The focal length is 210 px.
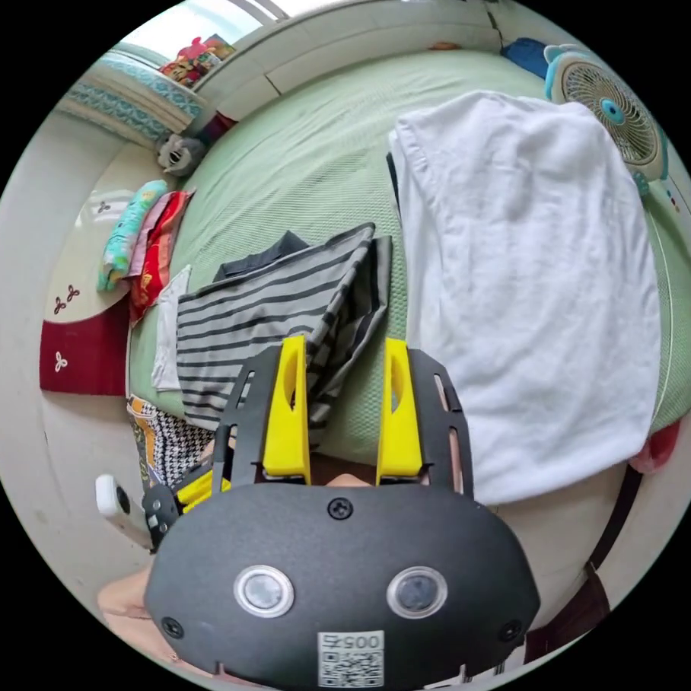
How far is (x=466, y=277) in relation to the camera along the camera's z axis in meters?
0.136

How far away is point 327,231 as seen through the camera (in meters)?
0.359

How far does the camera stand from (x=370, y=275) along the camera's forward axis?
0.979 ft

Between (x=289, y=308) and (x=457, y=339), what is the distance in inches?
11.34

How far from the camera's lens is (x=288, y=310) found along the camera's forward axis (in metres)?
0.359

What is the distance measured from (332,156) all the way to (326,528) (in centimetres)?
59.9

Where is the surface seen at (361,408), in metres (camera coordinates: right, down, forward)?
(0.023, 0.090, 0.297)

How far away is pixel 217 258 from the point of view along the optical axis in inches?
20.36

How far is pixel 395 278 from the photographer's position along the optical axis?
29.4 cm

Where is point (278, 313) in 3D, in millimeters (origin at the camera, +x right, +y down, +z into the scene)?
(-117, -57, 362)

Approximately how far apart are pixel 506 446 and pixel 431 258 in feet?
0.525

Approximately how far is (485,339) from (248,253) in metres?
0.509

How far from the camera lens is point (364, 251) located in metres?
0.295

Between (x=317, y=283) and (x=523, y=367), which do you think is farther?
(x=317, y=283)

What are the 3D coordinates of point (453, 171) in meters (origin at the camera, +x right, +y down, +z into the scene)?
(0.092, -0.150, 0.133)

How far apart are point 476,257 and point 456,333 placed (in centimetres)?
6.0

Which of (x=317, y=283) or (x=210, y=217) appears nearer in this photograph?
(x=317, y=283)

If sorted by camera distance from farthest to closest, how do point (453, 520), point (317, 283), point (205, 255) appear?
point (205, 255) → point (317, 283) → point (453, 520)

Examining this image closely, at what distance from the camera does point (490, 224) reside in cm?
12.6

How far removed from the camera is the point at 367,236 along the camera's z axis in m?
0.298

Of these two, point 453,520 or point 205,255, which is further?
point 205,255

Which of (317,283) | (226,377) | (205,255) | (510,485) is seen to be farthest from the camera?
(205,255)

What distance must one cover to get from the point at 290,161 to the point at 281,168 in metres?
0.032
